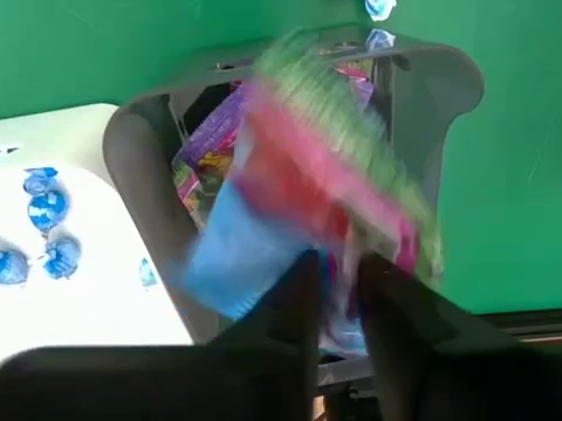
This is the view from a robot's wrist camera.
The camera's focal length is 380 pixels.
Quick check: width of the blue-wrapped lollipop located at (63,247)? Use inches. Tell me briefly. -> The blue-wrapped lollipop located at (63,247): about 0.7 in.
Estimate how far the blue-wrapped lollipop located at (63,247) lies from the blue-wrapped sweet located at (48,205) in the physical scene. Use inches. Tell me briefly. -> I get 1.6 in.
